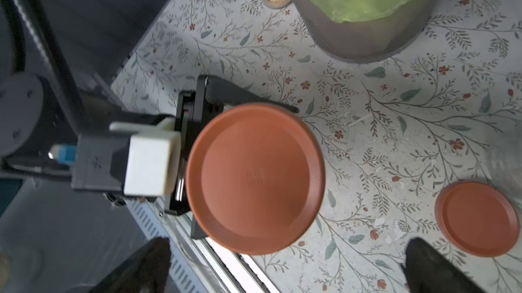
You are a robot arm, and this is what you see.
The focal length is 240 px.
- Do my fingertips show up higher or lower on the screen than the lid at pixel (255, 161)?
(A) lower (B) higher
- A
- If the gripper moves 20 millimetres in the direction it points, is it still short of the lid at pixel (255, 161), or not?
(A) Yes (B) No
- A
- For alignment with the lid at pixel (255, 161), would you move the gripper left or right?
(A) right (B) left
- B
